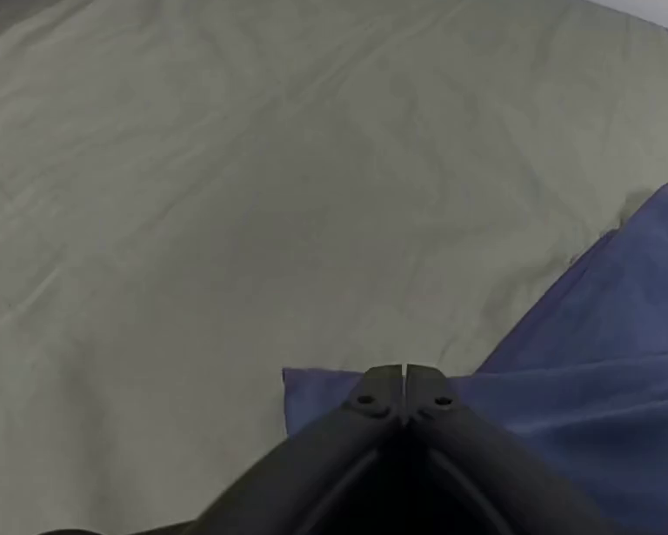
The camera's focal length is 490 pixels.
Tell me which of the spot at pixel x=513, y=456 and the spot at pixel x=143, y=264 sits nearer to the lens.
A. the spot at pixel x=143, y=264
B. the spot at pixel x=513, y=456
B. the spot at pixel x=513, y=456
How much distance separates the camera from the spot at pixel x=208, y=436?
A. 0.501 m
B. 0.232 m
B. 0.232 m
Tell me whether the spot at pixel x=612, y=63 is closer to the camera than the spot at pixel x=44, y=283.
A. Yes
B. No
B. No
Please report the distance between the lens and the spot at pixel x=385, y=179.
A. 0.368 m
B. 0.236 m
C. 0.574 m
A. 0.368 m
